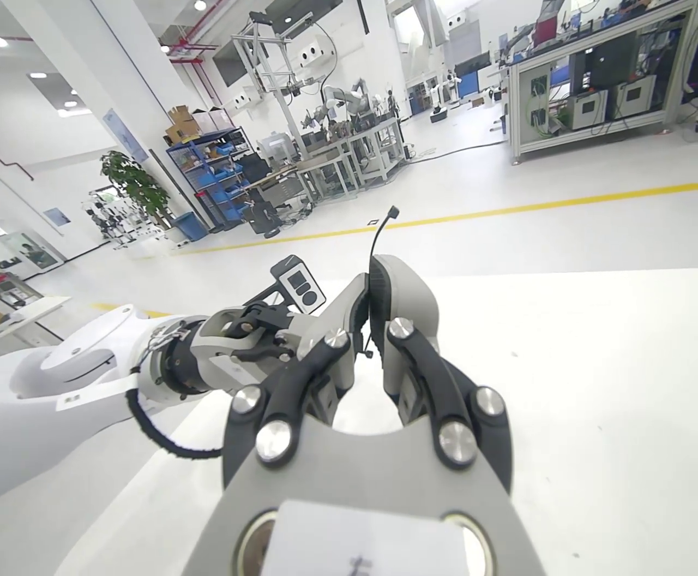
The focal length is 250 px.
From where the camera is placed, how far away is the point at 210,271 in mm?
3271

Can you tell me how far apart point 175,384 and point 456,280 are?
0.464m

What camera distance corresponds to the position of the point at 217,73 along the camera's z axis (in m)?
5.543

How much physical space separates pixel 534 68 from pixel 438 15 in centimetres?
435.4

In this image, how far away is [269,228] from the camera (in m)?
3.810

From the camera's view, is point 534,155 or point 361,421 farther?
point 534,155

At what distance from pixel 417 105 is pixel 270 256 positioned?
16.985ft

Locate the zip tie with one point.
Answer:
[375, 240]

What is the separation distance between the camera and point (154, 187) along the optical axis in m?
4.538

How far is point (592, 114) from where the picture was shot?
2285mm

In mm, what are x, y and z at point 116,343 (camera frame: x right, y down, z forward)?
(-209, 61, 201)

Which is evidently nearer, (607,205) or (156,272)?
(607,205)

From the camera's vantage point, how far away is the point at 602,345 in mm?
313

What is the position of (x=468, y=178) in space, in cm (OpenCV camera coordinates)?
(117.5, -109.4, 289.6)

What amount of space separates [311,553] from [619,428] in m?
0.349

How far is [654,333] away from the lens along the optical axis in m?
0.303

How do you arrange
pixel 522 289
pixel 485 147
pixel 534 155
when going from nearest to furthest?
pixel 522 289 → pixel 534 155 → pixel 485 147

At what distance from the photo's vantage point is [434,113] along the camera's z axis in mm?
5655
